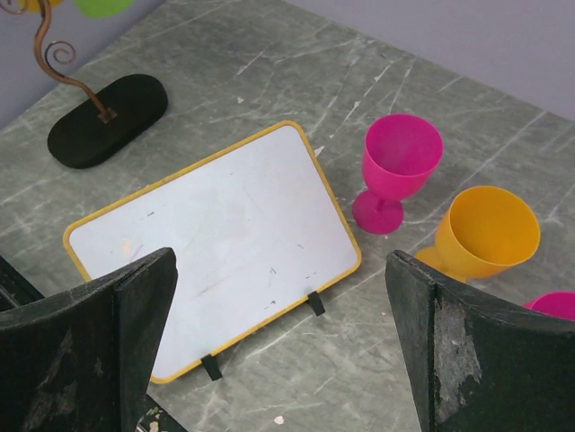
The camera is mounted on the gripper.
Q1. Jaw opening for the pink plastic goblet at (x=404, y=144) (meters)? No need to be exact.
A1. The breadth of the pink plastic goblet at (x=404, y=144) is about 0.07 m.

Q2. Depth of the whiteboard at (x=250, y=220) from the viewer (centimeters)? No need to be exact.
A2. The camera is separated from the whiteboard at (x=250, y=220) by 43 cm.

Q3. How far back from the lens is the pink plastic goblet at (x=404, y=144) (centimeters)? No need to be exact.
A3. The z-distance from the camera to the pink plastic goblet at (x=404, y=144) is 42 cm.

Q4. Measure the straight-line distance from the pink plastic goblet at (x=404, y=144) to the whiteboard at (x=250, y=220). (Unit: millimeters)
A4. Taking depth into account, the pink plastic goblet at (x=404, y=144) and the whiteboard at (x=250, y=220) are 205 mm apart.

